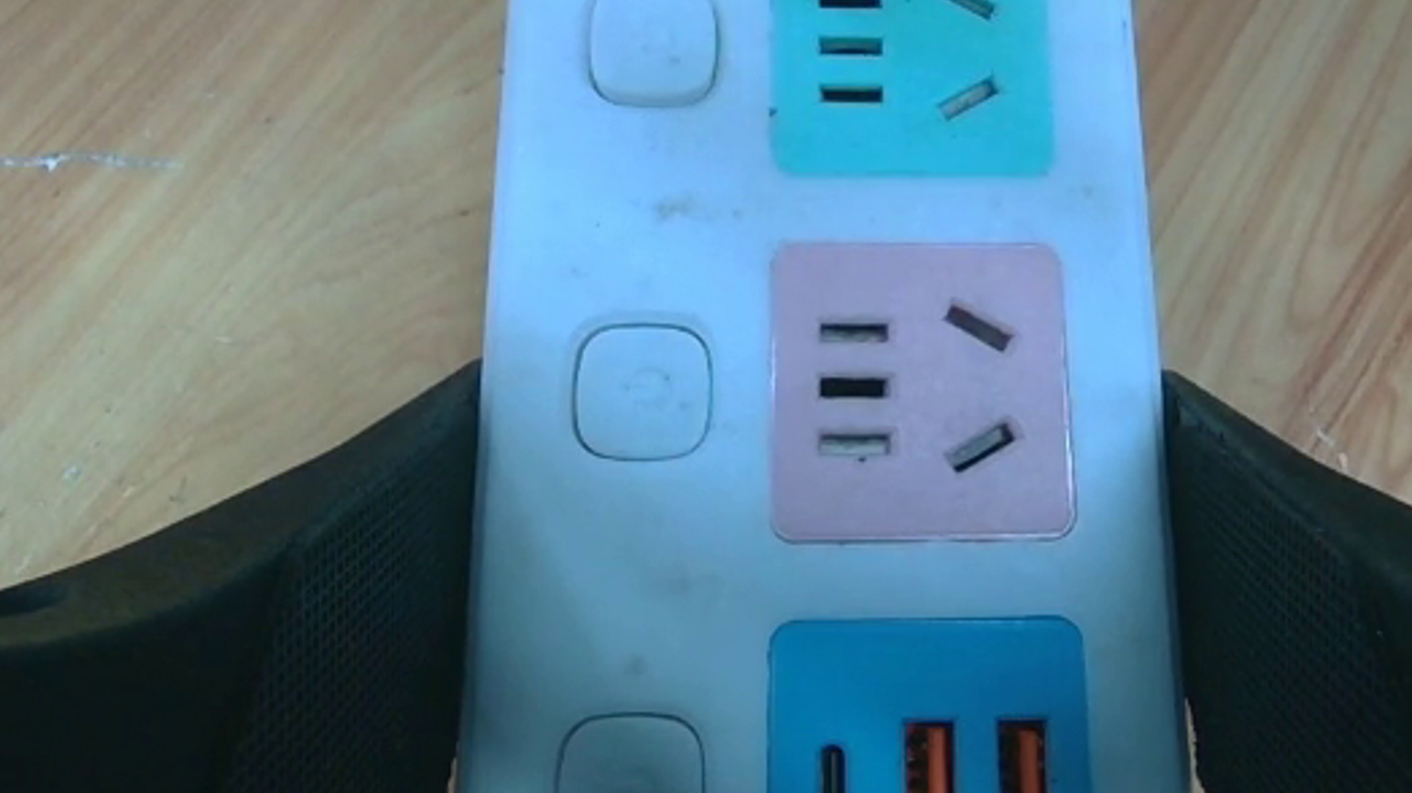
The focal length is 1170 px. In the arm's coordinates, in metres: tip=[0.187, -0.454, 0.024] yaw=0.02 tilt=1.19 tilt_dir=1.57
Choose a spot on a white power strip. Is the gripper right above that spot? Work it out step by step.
White power strip: at (784, 675)
Going straight down, the gripper lands at: (835, 394)
Error right in the image ~ -0.006 m
Error up in the image ~ -0.033 m
Image right, in the arm's axes = (cos(yaw), sin(yaw)) = (cos(0.02), sin(0.02)) = (1.000, 0.020)
Image up, in the arm's axes = (-sin(yaw), cos(yaw)) = (-0.020, 1.000)
Move = error right * image right + error up * image up = -0.006 * (1.000, 0.020) + (-0.033) * (-0.020, 1.000) = (-0.005, -0.033) m
Target = tip + move = (0.187, -0.454) + (-0.005, -0.033) = (0.182, -0.487) m
Distance to move = sqrt((-0.005)**2 + (-0.033)**2) = 0.033 m
Lined up (within 0.02 m)? 0.033 >= 0.02, so no
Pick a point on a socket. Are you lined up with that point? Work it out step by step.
Socket: at (919, 330)
Going straight down, the gripper lands at: (835, 394)
Error right in the image ~ 0.008 m
Error up in the image ~ 0.003 m
Image right, in the arm's axes = (cos(yaw), sin(yaw)) = (cos(0.02), sin(0.02)) = (1.000, 0.020)
Image up, in the arm's axes = (-sin(yaw), cos(yaw)) = (-0.020, 1.000)
Move = error right * image right + error up * image up = 0.008 * (1.000, 0.020) + 0.003 * (-0.020, 1.000) = (0.008, 0.003) m
Target = tip + move = (0.187, -0.454) + (0.008, 0.003) = (0.195, -0.451) m
Distance to move = sqrt(0.008**2 + 0.003**2) = 0.009 m
Lined up (within 0.02 m)? 0.009 < 0.02, so yes
